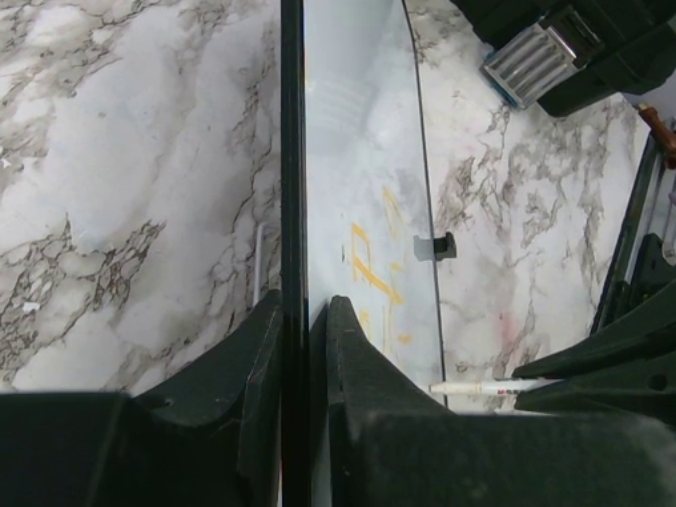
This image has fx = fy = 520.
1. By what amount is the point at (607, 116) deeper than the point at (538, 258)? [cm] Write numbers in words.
fourteen centimetres
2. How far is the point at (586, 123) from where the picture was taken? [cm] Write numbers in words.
sixty-three centimetres
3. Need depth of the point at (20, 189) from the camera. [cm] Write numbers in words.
thirty centimetres
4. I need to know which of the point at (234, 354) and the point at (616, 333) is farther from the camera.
the point at (616, 333)
